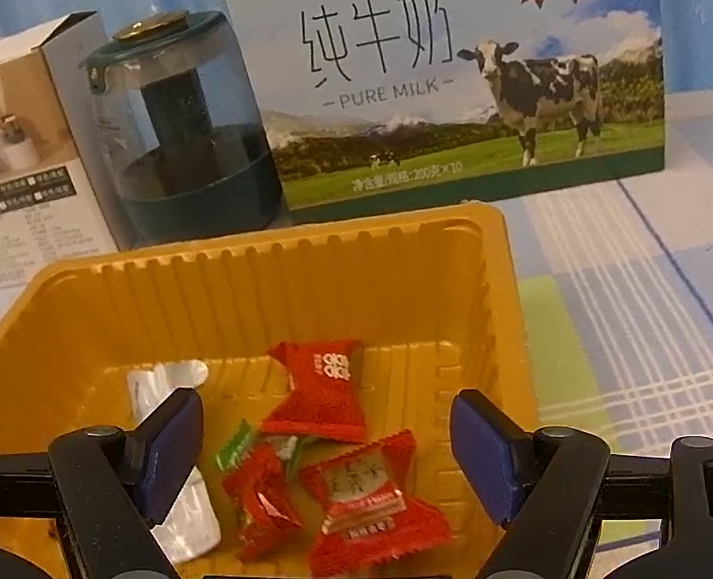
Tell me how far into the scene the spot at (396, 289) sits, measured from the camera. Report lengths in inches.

12.7 in

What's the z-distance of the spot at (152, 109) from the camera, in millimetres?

415 mm

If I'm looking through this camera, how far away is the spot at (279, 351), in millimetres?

316 mm

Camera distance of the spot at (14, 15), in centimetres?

75.6 cm

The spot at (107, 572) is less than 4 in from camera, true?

yep

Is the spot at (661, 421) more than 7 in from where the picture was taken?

yep

